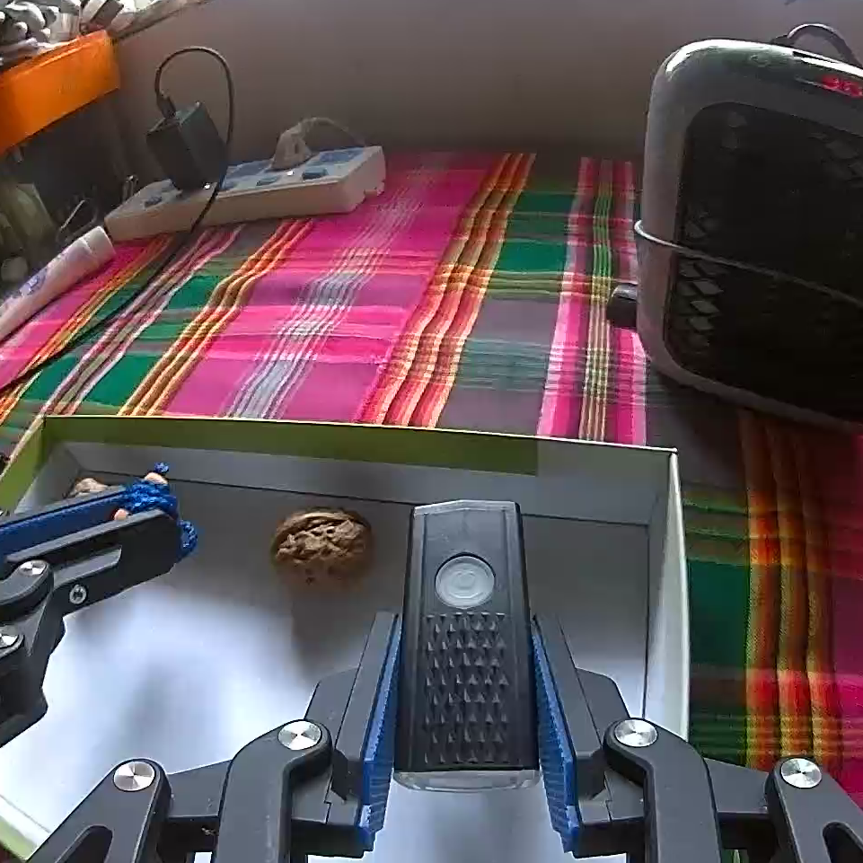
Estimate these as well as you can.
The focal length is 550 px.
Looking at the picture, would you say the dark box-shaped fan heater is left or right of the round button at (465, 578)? right
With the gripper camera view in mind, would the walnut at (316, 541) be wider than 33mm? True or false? false
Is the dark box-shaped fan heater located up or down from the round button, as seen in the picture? up
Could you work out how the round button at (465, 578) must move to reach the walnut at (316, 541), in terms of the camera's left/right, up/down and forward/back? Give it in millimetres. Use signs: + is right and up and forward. [-40, +5, +29]
